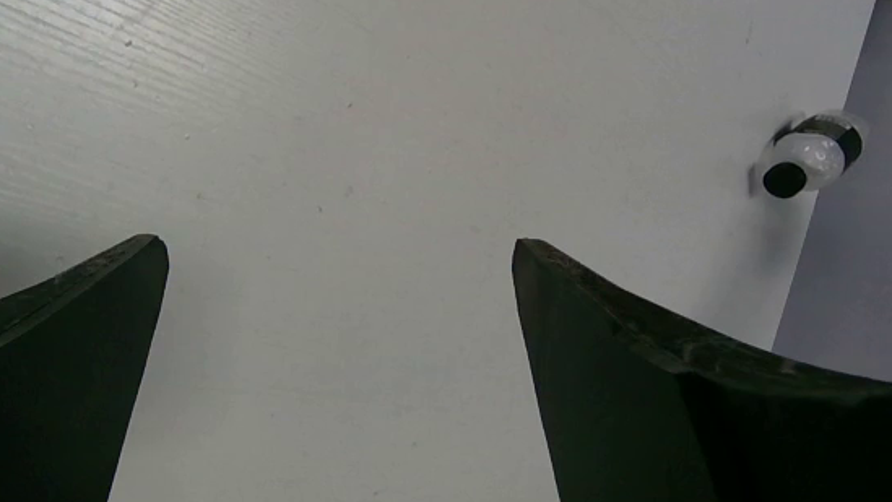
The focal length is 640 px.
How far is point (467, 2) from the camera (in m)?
0.36
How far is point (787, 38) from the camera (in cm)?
62.3
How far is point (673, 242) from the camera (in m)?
0.55
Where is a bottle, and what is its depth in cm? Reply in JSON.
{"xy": [821, 145], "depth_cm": 59.7}
